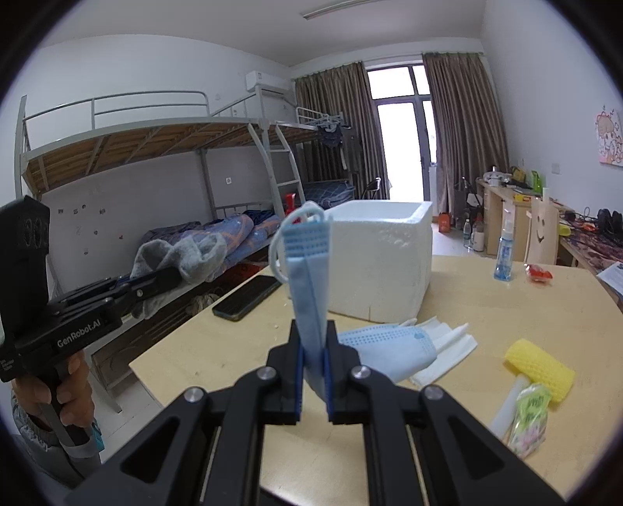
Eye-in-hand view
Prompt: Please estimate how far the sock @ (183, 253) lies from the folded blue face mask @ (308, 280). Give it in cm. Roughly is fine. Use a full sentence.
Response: Measured point to point, the sock @ (183, 253) and the folded blue face mask @ (308, 280) are 12 centimetres apart.

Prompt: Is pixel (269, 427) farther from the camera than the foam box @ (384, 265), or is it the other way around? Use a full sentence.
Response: Between the foam box @ (384, 265) and pixel (269, 427), the one that lies farther from the camera is the foam box @ (384, 265).

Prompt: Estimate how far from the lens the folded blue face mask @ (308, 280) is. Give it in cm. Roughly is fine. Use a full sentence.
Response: Seen from the camera, the folded blue face mask @ (308, 280) lies at a depth of 9 centimetres.

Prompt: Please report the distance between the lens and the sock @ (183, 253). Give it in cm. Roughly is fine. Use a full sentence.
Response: From where the picture was taken, the sock @ (183, 253) is about 16 centimetres away.

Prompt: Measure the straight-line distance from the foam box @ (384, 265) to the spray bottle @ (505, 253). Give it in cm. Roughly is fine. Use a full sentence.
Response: distance from the foam box @ (384, 265) to the spray bottle @ (505, 253) is roughly 31 centimetres

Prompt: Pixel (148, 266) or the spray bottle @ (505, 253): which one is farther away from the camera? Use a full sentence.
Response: Between the spray bottle @ (505, 253) and pixel (148, 266), the one that lies farther from the camera is the spray bottle @ (505, 253).

